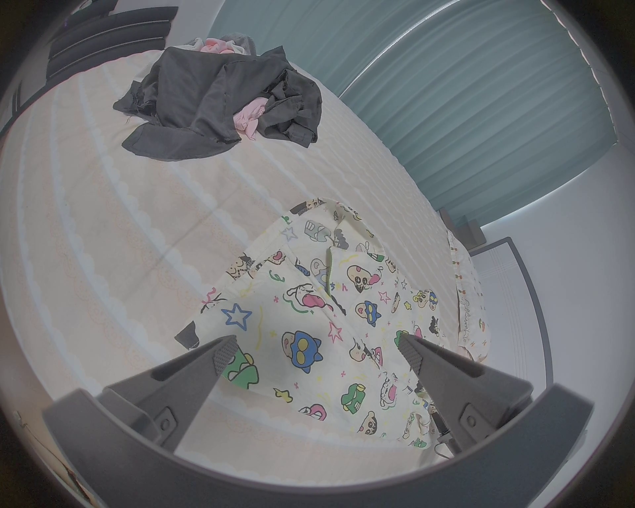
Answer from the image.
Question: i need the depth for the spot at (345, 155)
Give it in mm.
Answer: About 479 millimeters from the camera.

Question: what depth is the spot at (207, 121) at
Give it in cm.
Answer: It's about 18.6 centimeters away.

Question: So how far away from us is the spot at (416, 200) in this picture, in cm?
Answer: 81.5 centimeters, roughly.

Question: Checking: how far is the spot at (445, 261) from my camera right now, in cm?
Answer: Roughly 73.3 centimeters.

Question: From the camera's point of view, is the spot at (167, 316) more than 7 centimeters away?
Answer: Yes.

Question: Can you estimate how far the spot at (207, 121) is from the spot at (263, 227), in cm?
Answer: Around 18.5 centimeters, point to point.

